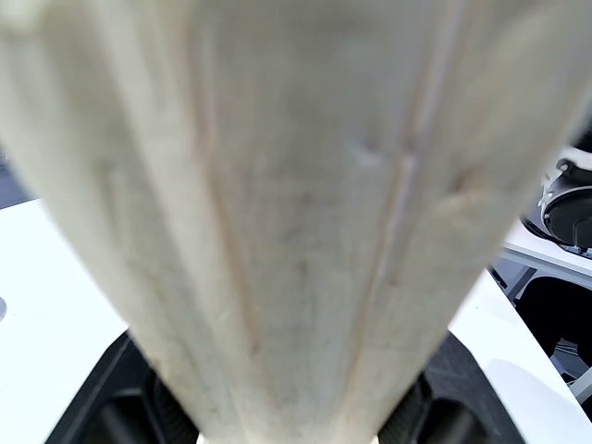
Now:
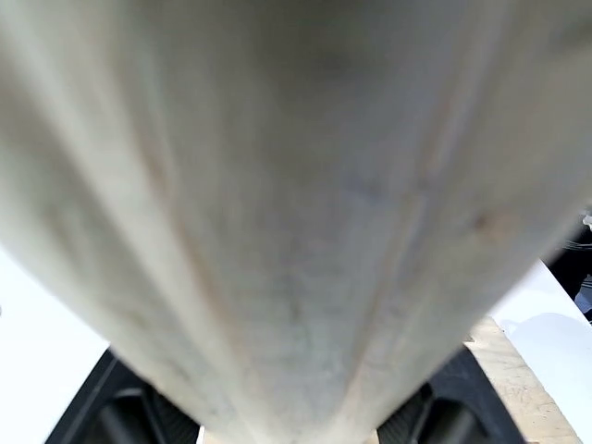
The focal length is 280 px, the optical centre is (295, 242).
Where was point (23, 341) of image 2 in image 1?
[35, 354]
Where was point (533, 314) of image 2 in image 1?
[511, 368]
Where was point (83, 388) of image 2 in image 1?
on the gripper
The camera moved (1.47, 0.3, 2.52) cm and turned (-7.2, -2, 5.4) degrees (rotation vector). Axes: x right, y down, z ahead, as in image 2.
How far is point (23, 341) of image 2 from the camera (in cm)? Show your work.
Match in image 1: (35, 354)
Lens distortion: small
With the camera's turn undone = (35, 354) rotated by (7.2, 2, -5.4) degrees = (73, 334)
Parallax in x = 73 - 23 = 50 px
Pixels from centre = 73 - 295 = -222 px
Depth = (focal length * move right - pixels from centre * move ahead) / parallax = (280 * 1.47 - (-222) * 2.52) / 50 = (411.6 - (-559.44)) / 50 = 971.04 / 50 = 19.4 cm
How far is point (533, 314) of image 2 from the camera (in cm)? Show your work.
Match in image 1: (511, 368)
Lens distortion: small
With the camera's turn undone = (511, 368) rotated by (7.2, 2, -5.4) degrees = (526, 310)
Parallax in x = 526 - 533 = -7 px, too small to triangulate
Depth ≈ 30.7 cm
